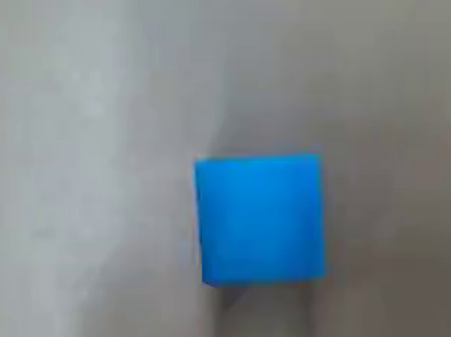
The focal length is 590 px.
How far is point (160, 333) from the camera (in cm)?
19.8
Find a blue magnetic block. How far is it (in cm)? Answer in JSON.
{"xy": [260, 202], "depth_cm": 16.2}
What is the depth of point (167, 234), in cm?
19.4
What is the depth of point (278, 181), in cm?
16.1
